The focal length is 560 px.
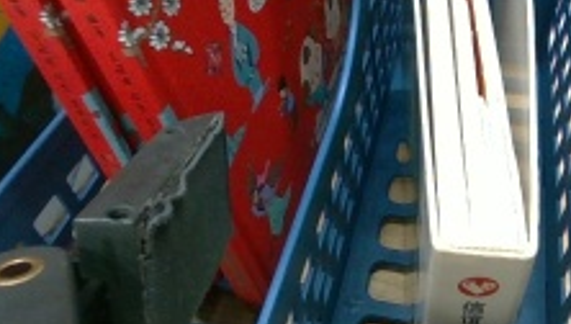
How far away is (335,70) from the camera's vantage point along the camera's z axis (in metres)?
0.267

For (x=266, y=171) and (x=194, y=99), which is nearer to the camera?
(x=194, y=99)

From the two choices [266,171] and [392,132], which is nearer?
[266,171]

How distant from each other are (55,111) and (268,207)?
10.9cm

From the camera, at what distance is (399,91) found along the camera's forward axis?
290mm

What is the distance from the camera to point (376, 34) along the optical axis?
8.54 inches

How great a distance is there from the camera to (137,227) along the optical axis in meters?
0.069

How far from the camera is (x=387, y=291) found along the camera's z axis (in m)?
0.225

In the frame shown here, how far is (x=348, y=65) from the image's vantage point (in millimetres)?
171

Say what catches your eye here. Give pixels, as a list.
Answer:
- white book [474, 191]

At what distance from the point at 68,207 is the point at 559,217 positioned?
17.6 centimetres

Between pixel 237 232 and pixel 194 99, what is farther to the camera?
pixel 237 232

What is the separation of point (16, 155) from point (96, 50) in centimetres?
12.2

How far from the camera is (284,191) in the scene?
0.215 metres

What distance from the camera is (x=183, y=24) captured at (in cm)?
14.8

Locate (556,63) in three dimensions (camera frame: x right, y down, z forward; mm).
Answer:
(130, -47, 250)

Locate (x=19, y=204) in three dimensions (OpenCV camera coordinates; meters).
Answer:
(-0.074, 0.011, 0.170)

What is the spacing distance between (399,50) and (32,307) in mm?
258
